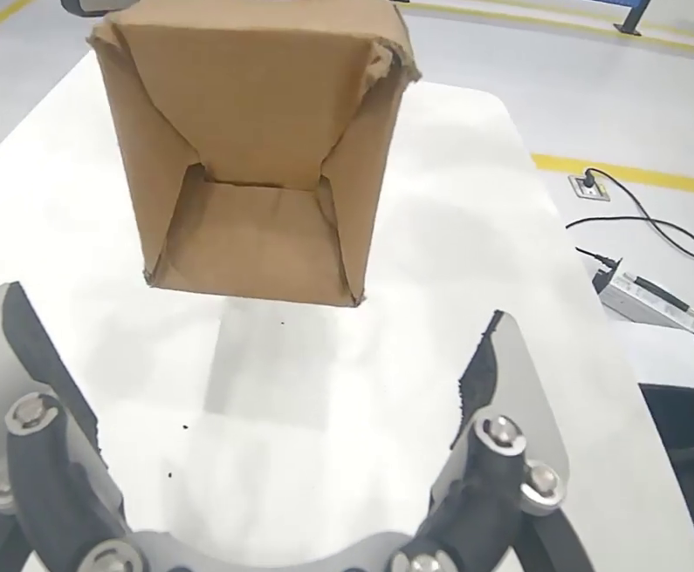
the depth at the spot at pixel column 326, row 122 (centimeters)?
11.2
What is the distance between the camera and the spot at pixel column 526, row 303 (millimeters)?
379
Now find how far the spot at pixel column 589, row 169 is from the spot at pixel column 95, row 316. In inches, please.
72.0
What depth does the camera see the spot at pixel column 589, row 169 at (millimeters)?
1688
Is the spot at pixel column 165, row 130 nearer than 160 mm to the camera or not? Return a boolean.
True
